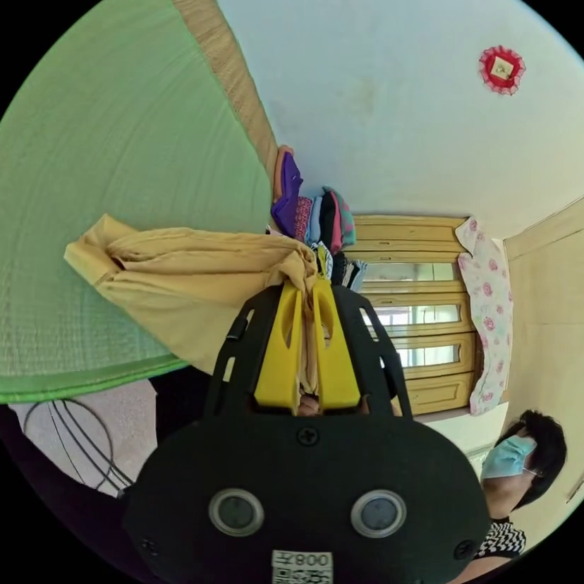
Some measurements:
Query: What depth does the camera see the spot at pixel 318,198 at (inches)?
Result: 73.6 inches
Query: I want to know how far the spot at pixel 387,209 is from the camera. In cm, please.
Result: 208.7 centimeters
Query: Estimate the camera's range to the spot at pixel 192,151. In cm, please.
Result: 47.6 centimeters
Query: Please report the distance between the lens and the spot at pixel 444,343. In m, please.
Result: 1.932 meters
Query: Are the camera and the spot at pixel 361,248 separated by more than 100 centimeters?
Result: yes
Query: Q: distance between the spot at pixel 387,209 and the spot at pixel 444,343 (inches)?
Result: 71.1 inches
